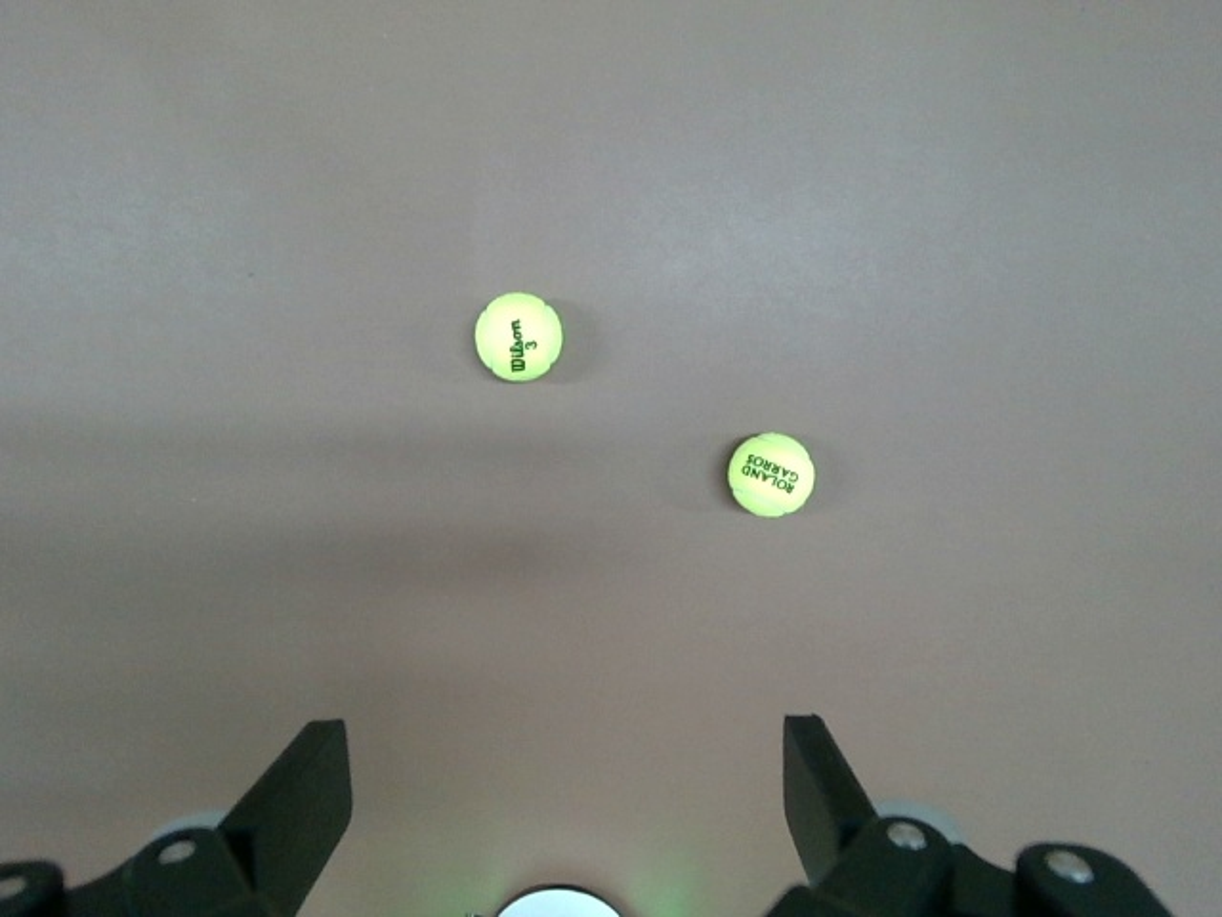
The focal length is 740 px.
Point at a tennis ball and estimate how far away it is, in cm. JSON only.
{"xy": [520, 335], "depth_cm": 56.1}
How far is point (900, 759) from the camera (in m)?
0.684
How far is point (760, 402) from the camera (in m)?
0.627
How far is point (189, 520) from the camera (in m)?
0.650
